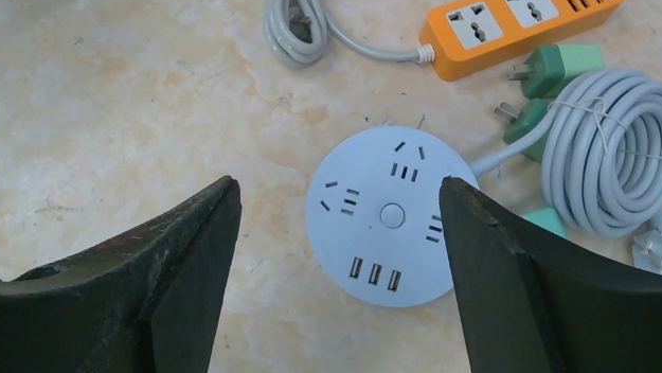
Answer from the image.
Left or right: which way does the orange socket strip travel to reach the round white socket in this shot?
left
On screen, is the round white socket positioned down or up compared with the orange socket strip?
down
